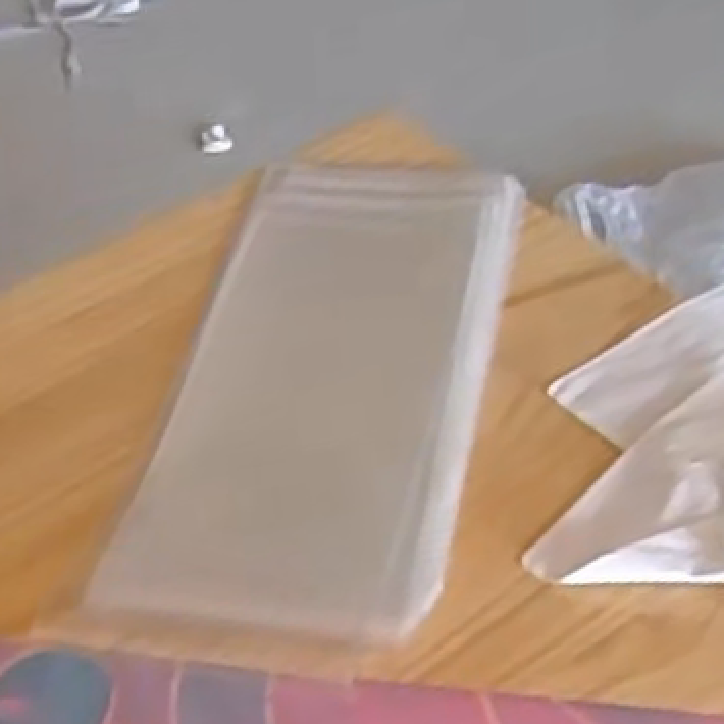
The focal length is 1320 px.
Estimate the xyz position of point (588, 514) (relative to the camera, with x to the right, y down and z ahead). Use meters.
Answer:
(0.101, 0.068, 0.605)

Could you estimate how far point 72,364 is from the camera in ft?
2.334

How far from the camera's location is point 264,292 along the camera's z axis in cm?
72.1

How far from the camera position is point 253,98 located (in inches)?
72.67

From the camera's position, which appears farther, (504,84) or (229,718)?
(504,84)

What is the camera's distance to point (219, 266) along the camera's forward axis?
748 millimetres

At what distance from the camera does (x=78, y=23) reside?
6.365 ft

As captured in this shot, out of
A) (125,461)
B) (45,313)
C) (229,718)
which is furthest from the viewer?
(45,313)

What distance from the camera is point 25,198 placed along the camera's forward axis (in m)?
1.684

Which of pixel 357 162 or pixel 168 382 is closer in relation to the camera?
pixel 168 382

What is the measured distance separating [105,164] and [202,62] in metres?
0.260

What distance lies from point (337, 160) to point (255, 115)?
1.032m

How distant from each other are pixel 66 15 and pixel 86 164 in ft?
1.144

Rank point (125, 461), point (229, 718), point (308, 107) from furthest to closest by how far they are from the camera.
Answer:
point (308, 107)
point (125, 461)
point (229, 718)

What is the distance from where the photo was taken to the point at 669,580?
1.883 feet

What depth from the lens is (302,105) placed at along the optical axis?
1833 millimetres

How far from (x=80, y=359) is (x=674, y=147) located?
124.8 cm

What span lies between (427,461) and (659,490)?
0.345 ft

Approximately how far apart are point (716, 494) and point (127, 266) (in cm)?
36.2

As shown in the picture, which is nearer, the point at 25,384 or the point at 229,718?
the point at 229,718

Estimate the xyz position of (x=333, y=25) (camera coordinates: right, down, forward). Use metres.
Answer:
(-0.042, -0.498, 1.927)

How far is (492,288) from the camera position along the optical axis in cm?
71.4

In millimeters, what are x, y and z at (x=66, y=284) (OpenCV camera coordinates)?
(-176, -46, 770)
